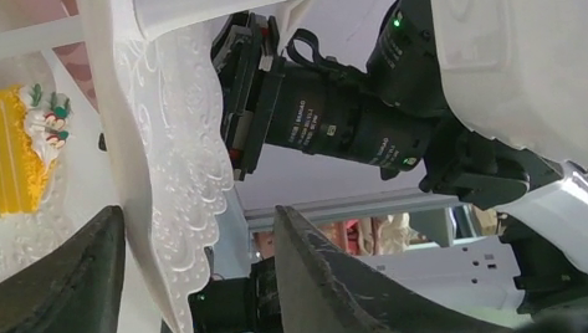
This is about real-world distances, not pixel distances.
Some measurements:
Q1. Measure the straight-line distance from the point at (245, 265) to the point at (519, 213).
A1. roughly 58.9 cm

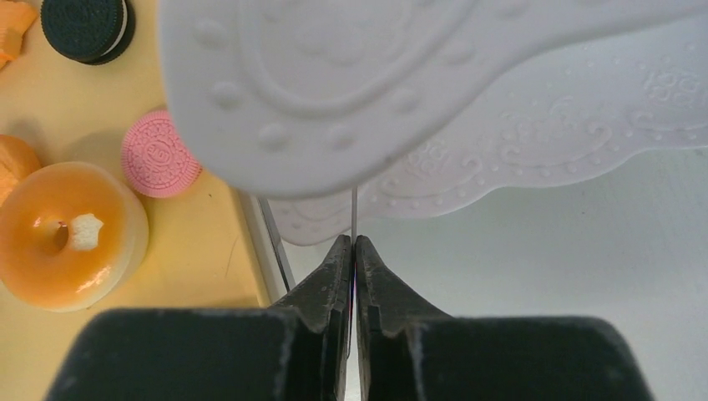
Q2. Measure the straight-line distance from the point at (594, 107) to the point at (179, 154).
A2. roughly 19.5 cm

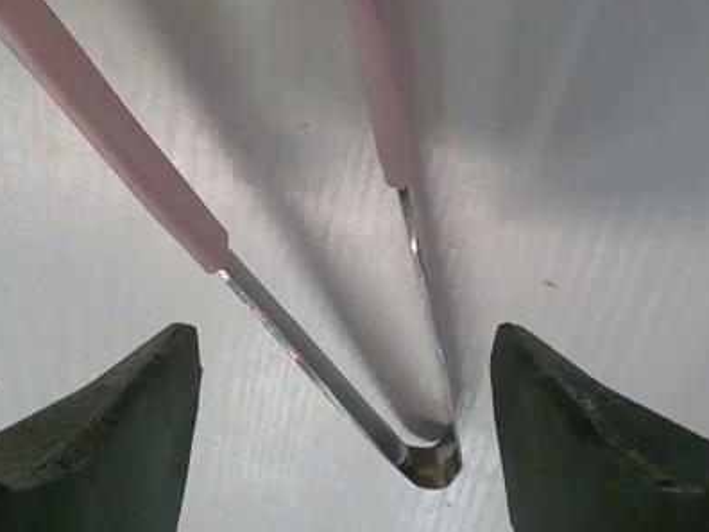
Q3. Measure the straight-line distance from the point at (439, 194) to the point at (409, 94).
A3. roughly 2.4 cm

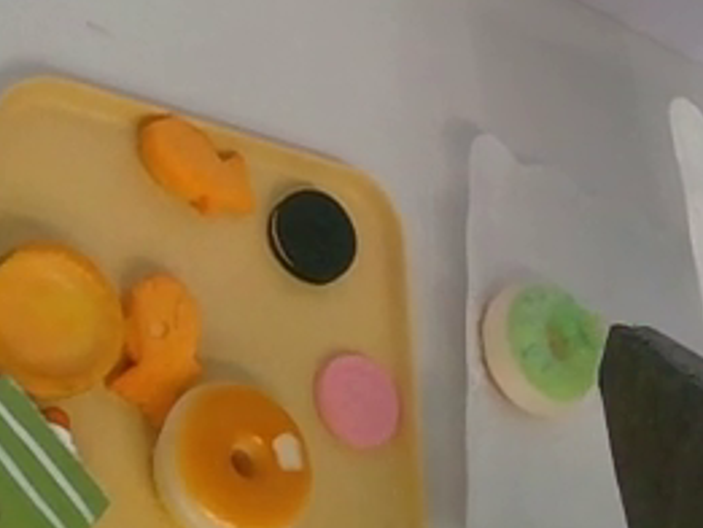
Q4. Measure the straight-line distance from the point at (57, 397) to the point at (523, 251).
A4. roughly 31.4 cm

